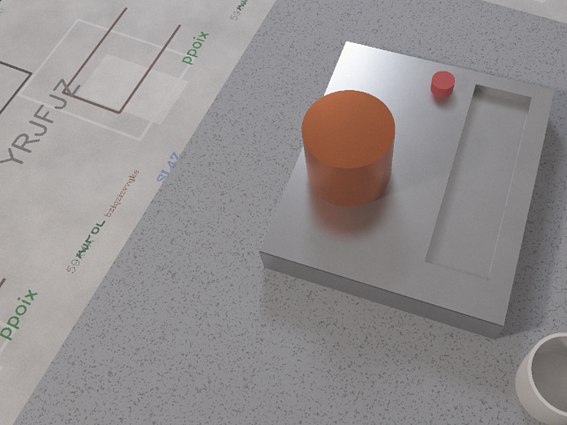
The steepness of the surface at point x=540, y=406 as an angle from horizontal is 90 degrees.
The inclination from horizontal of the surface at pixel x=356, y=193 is 90 degrees.
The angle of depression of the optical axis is 63 degrees.
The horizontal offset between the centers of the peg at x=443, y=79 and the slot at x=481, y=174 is 6.8 centimetres.
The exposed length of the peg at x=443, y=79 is 0.9 centimetres.
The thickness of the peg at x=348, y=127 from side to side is 5.2 centimetres.
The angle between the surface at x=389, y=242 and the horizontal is 0 degrees.
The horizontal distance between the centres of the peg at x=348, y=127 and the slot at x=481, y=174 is 8.1 centimetres.
